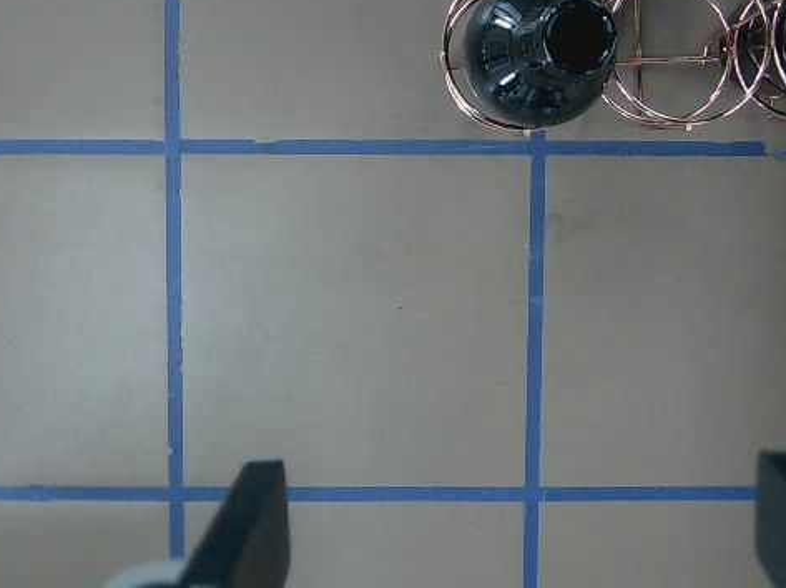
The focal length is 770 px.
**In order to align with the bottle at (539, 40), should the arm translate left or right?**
right

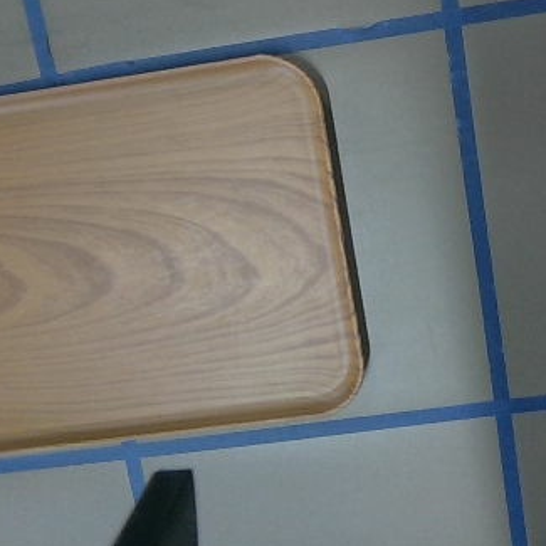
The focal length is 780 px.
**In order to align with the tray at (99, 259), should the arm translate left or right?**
left

